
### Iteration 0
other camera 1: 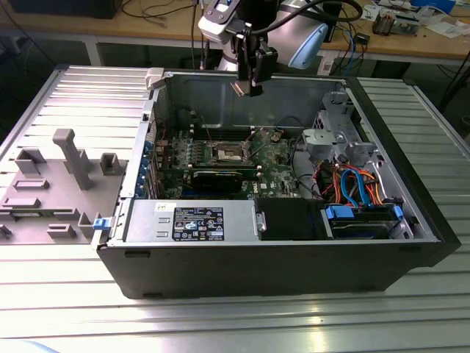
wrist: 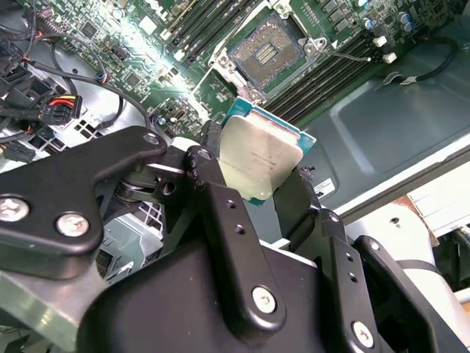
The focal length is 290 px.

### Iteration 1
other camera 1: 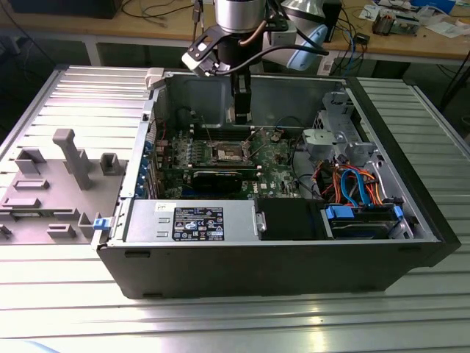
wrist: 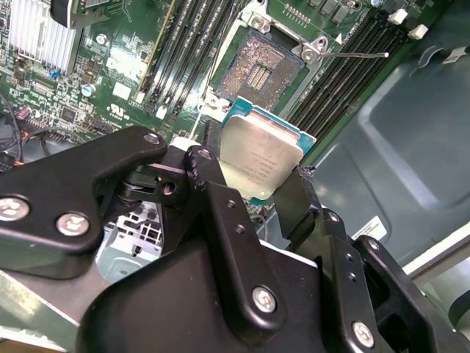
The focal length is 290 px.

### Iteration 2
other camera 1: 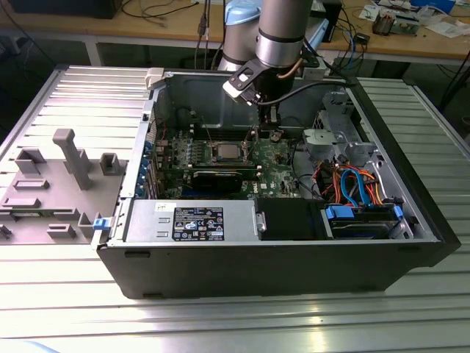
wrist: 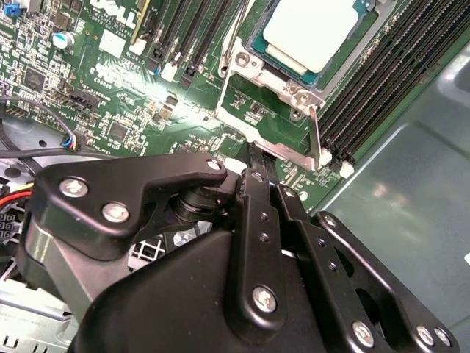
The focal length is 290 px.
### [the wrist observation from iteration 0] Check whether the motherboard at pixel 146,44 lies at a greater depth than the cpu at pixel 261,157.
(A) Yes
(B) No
A

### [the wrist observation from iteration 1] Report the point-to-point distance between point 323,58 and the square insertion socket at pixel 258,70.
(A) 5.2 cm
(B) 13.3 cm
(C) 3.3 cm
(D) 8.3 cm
A

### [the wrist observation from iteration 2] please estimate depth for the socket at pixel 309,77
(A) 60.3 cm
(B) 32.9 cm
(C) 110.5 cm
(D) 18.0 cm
D

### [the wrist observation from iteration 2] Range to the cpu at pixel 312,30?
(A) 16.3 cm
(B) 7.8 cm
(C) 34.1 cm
A

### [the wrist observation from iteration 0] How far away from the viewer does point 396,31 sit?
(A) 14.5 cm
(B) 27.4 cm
B

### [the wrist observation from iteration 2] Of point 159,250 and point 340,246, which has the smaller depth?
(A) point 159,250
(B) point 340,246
B

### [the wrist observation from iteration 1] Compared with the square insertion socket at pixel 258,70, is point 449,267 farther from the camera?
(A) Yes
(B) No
B

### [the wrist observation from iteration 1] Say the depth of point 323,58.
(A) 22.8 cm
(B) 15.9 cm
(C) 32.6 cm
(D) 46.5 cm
A

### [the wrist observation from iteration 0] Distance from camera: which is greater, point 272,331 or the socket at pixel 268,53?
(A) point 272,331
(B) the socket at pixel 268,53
B

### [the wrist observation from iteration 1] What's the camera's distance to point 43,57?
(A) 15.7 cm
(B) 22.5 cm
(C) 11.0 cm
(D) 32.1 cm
B

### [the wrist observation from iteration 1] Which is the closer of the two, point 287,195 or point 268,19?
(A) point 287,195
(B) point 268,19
A

